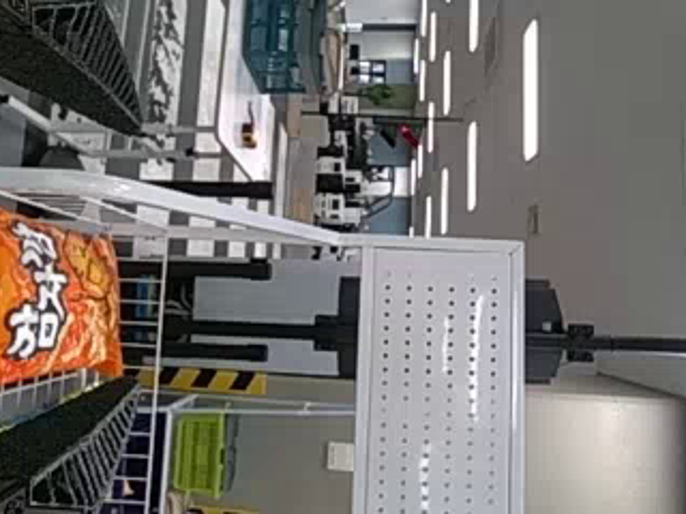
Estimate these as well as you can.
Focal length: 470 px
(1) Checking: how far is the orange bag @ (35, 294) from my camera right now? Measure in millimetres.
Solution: 398
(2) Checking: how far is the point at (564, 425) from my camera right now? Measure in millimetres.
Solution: 2094
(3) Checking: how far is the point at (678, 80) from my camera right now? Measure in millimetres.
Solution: 2351
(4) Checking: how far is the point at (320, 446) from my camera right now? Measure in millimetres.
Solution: 2140
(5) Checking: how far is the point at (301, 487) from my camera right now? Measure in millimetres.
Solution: 2122
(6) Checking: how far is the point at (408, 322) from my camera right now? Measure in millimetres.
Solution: 551
